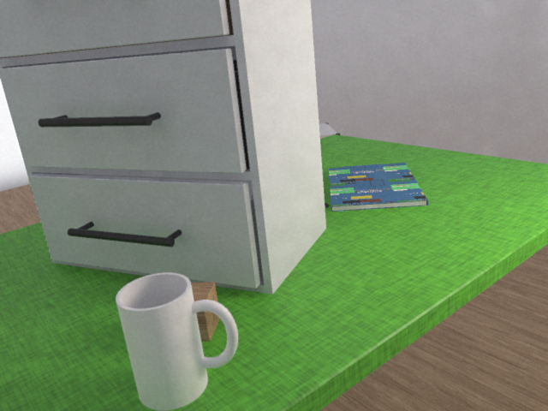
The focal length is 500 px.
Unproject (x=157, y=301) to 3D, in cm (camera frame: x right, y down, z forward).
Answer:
(-11.3, 9.3, 47.8)

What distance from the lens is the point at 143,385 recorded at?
443mm

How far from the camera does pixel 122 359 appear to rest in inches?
20.63

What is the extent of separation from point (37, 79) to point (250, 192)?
0.35 metres

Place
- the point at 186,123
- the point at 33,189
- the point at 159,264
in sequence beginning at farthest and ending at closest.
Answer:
the point at 33,189, the point at 159,264, the point at 186,123

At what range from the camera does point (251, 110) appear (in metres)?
0.54

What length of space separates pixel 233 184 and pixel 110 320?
0.22m

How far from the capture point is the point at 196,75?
0.54 m

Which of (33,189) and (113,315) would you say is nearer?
(113,315)

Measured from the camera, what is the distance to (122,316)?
423mm

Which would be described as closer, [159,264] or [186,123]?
[186,123]

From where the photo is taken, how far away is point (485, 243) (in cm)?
69.0

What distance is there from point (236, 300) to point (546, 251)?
7.471 feet

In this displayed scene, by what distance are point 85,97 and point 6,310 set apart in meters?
0.30

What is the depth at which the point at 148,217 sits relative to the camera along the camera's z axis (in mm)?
642

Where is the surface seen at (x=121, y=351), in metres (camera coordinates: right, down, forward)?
(-0.166, 0.158, 0.537)

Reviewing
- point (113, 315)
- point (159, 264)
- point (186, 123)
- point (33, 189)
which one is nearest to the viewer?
point (186, 123)

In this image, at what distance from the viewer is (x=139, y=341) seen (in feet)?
1.39

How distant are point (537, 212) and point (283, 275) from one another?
0.42 m

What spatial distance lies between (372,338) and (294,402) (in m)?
0.12

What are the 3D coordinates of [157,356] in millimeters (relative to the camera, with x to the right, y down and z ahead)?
(-100, 130, 426)

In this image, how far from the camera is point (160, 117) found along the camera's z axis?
0.58 metres

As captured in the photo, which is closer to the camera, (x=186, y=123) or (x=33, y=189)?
(x=186, y=123)
